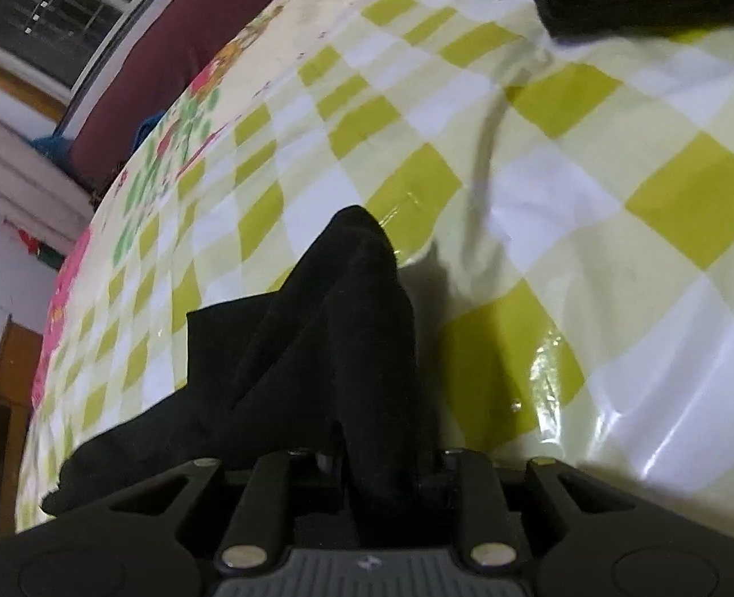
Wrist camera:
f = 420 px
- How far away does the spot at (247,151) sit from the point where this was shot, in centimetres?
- around 44.5 cm
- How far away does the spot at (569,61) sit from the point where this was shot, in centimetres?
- around 20.5 cm
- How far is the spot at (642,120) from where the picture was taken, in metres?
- around 0.155 m
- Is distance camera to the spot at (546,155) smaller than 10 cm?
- no
